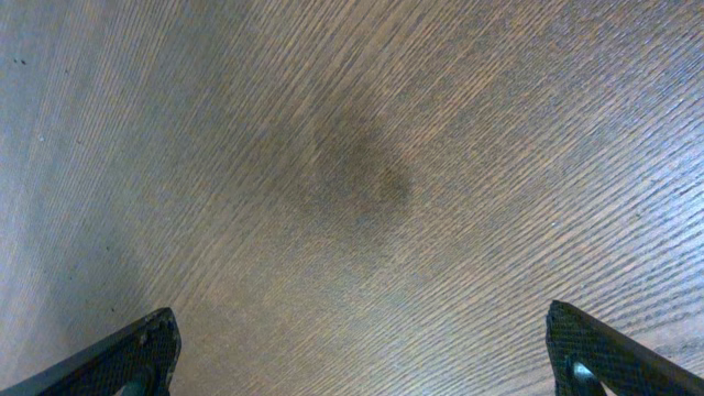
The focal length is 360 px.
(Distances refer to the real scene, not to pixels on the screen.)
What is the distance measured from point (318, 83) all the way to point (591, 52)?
0.364 feet

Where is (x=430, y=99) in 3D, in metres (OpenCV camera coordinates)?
(0.035, -0.042, 0.154)

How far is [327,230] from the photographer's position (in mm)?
188

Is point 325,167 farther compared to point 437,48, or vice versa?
point 325,167

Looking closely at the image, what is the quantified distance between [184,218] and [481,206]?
174 mm

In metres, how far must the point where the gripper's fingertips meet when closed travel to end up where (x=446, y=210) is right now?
0.09

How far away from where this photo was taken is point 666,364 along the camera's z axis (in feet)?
0.21

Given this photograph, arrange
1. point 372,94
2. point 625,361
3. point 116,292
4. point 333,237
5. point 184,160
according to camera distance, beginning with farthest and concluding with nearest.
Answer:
point 116,292 > point 184,160 > point 333,237 > point 372,94 > point 625,361

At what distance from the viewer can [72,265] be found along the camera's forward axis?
0.28 meters

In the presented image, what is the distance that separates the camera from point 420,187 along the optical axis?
0.542 ft

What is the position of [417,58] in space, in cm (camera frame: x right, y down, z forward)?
(2.9, -5.9, 15.2)

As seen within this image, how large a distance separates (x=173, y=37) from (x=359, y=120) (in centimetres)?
11.5

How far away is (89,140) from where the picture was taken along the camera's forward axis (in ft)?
0.77

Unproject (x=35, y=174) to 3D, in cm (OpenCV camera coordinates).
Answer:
(-23.5, -1.7, 26.5)

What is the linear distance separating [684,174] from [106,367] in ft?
0.60

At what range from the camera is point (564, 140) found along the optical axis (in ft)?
0.46

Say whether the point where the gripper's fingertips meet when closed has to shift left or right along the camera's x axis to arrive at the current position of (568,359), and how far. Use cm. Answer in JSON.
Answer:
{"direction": "right", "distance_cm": 4.9}

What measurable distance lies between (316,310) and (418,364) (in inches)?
2.46

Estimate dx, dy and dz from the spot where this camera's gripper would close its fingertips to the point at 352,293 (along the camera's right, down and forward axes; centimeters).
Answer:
(0.2, 1.7, 9.8)

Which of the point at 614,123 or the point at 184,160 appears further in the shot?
the point at 184,160

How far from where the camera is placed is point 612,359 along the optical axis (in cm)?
6.6

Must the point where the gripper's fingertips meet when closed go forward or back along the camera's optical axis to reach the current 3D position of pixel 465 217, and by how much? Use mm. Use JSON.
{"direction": "forward", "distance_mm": 67}

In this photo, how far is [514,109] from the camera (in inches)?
5.66

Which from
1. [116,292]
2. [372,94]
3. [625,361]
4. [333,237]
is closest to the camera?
[625,361]

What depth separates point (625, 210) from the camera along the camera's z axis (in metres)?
0.14

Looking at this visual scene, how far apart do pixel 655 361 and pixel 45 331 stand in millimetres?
422

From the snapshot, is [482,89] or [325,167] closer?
[482,89]
